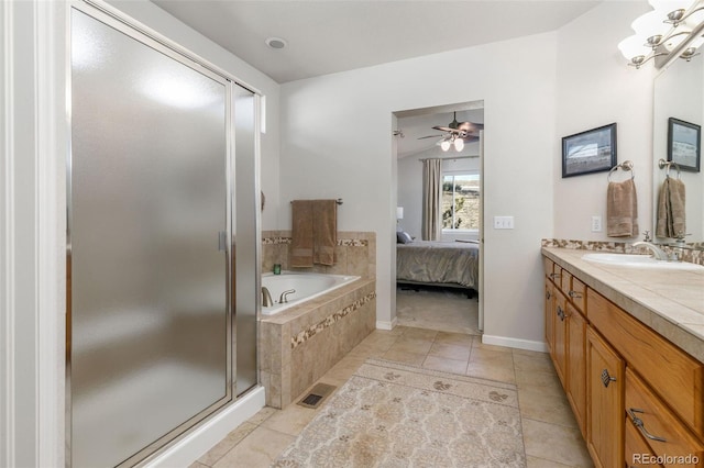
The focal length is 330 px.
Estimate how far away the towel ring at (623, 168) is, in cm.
230.5
